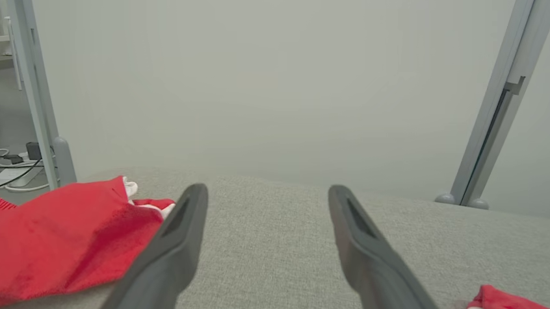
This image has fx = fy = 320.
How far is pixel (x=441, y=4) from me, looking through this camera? Approx. 56.6 cm
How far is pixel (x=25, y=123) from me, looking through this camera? Approx. 159.1 cm
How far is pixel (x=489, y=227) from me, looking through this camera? Approx. 35.6 cm
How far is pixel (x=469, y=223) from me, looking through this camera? Approx. 36.1 cm
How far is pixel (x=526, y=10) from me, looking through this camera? Approx. 54.6 cm
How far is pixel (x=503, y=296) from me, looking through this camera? Approx. 21.8 cm
